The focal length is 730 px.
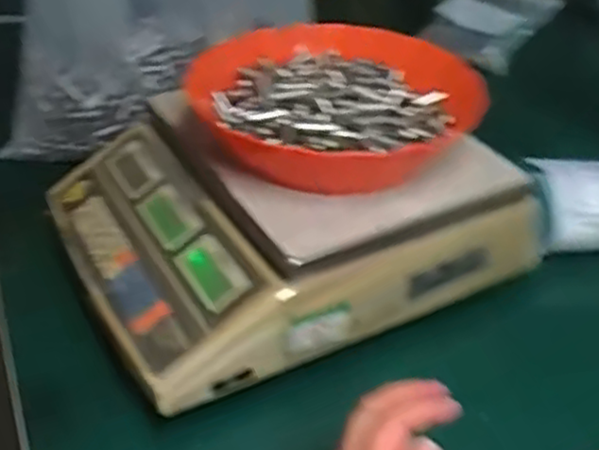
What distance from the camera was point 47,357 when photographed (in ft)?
1.823

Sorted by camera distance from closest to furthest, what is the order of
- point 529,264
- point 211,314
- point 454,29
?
point 211,314, point 529,264, point 454,29

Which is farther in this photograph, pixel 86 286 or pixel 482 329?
pixel 482 329

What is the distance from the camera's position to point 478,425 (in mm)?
687

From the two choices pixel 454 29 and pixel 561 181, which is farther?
pixel 454 29

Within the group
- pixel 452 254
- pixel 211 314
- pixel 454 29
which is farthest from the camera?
pixel 454 29

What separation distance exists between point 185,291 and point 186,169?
3.96 inches

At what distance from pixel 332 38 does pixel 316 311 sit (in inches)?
10.33

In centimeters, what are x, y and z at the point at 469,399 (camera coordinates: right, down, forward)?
(15.6, 16.0, 67.4)

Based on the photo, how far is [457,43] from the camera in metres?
1.022

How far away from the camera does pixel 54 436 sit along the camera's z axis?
1.914ft

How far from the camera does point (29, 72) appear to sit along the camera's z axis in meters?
0.672

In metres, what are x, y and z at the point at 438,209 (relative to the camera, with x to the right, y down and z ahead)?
(0.097, -0.011, 0.512)

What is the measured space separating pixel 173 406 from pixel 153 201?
17.2 centimetres

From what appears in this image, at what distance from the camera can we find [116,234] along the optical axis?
55.7 cm

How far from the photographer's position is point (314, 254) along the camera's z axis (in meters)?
0.461

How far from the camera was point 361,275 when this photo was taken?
486 mm

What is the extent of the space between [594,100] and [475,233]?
46.9 centimetres

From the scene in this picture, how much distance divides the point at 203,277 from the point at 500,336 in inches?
11.92

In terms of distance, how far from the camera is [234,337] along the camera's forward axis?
460mm

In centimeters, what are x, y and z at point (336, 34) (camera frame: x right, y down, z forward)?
(3.2, -16.2, 62.9)

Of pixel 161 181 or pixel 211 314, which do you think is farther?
pixel 161 181

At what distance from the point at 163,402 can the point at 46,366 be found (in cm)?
15.2
